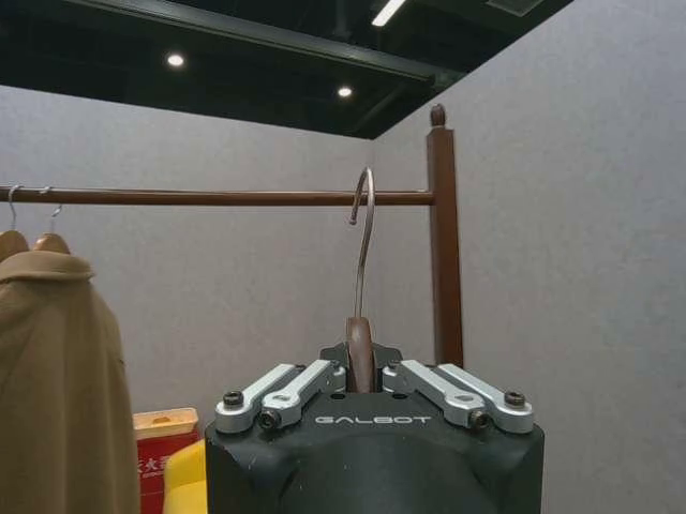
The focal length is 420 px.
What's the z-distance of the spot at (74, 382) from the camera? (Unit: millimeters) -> About 581 mm
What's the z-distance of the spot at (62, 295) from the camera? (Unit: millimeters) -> About 572 mm
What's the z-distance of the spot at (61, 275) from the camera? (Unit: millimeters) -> About 564 mm
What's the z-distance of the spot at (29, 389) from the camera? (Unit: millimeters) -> About 499 mm
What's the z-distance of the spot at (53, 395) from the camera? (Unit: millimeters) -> About 521 mm
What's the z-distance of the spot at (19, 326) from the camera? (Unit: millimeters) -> About 504 mm
